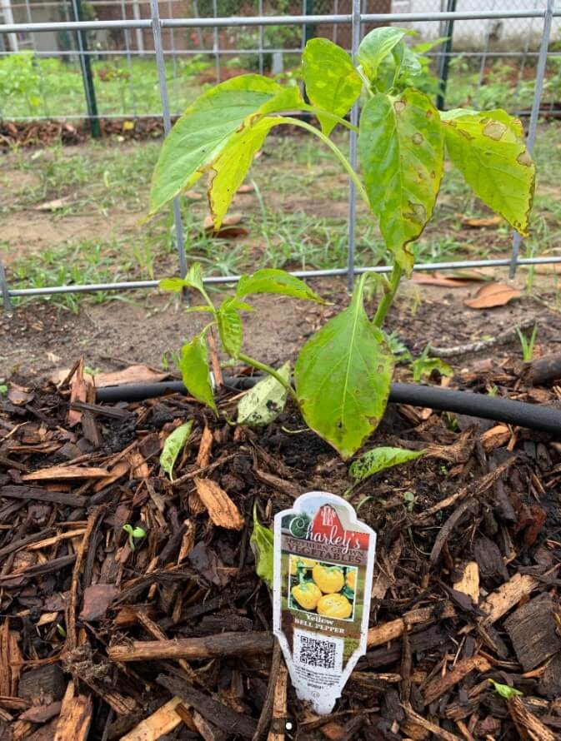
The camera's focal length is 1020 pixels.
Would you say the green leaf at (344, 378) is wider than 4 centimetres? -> yes
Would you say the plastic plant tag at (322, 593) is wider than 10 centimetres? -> no
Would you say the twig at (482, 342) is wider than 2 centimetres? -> no
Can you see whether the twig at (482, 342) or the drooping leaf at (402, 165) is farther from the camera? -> twig
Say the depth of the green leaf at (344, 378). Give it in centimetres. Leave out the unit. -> 59.2
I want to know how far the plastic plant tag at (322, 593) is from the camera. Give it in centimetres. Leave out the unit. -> 53.8
